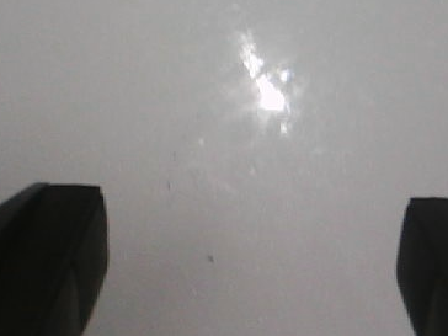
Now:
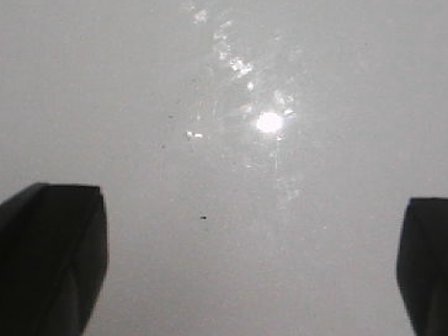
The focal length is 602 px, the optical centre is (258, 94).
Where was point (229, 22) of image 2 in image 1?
[233, 25]
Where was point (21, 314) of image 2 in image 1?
on the gripper
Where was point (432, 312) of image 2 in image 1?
on the gripper
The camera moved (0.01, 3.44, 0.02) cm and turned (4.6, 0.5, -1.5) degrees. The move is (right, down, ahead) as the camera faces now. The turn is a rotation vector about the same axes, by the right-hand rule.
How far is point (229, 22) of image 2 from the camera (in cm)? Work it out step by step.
In image 1: (233, 25)
Lens distortion: small
Corrected for the turn = (233, 25) rotated by (-4.6, -0.5, 1.5) degrees = (229, 73)
Disparity in y = 73 − 22 = 51 px
Pixels from centre = 73 − 94 = -21 px
Depth = (focal length × move down − pixels from centre × move ahead) / disparity = (602 × 3.44 − (-21) × 0.02) / 51 = (2070.88 − (-0.42)) / 51 = 2071.3 / 51 = 40.6 cm
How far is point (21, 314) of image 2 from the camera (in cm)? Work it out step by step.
In image 1: it moves with the camera, so can't triangulate
Depth ≈ 7.8 cm
